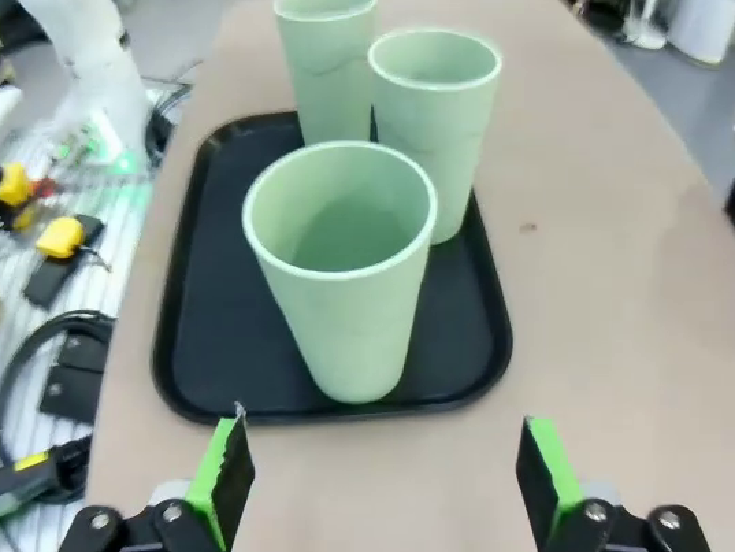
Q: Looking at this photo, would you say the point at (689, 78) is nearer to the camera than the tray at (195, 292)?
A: No.
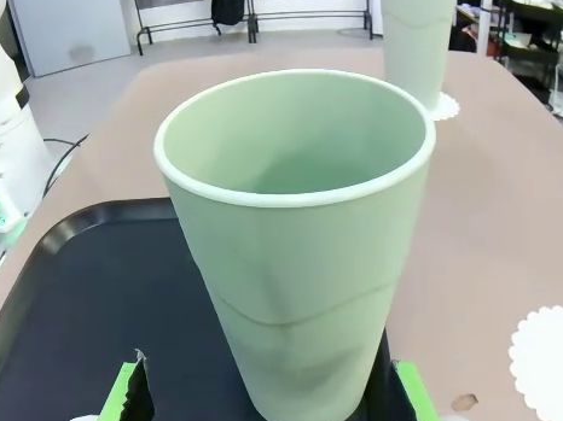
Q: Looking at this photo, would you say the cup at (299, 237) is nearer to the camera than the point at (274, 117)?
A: Yes.
